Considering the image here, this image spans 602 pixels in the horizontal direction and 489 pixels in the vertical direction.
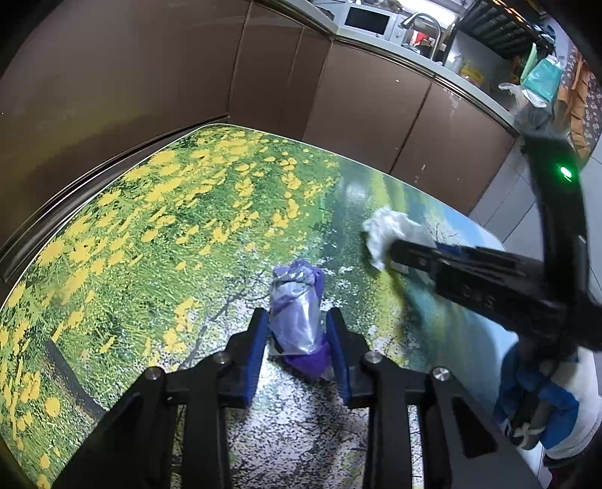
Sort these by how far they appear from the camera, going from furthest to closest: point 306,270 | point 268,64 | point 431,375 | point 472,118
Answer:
1. point 472,118
2. point 268,64
3. point 306,270
4. point 431,375

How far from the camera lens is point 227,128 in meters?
0.320

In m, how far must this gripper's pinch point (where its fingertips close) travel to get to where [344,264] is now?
0.069

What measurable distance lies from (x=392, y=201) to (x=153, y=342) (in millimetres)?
290

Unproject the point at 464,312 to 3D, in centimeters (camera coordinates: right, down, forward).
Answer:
(16.4, 5.8, 17.8)

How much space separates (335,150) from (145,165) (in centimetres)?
94.9

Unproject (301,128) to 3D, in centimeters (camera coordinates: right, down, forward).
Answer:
(1.6, -57.0, 94.3)

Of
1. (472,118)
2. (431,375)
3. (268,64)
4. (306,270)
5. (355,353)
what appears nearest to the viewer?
(431,375)

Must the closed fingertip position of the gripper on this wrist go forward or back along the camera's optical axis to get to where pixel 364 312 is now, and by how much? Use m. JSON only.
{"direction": "forward", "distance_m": 0.026}

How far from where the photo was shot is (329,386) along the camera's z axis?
0.116 metres

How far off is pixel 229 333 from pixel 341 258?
10.6 cm

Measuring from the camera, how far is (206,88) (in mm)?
350

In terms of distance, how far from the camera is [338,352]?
0.090m

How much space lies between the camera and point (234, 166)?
9.56 inches

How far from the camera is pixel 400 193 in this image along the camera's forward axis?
29.7cm

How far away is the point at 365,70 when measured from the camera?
704mm

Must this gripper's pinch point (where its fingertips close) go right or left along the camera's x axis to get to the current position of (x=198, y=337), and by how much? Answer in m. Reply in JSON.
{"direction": "left", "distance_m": 0.057}

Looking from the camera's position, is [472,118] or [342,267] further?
[472,118]

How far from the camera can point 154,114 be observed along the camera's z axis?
281 millimetres

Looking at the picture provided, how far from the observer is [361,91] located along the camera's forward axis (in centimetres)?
77.4

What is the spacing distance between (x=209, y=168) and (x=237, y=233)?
10.9 cm

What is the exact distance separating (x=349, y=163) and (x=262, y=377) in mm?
304

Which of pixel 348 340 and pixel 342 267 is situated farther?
pixel 342 267

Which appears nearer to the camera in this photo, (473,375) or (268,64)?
(473,375)

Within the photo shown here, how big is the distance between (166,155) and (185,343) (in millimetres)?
234

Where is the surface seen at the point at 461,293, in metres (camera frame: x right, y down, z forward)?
(0.077, 0.019, 0.088)

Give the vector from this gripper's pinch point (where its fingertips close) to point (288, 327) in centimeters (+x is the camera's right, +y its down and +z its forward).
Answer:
(-0.4, 0.3, -1.8)
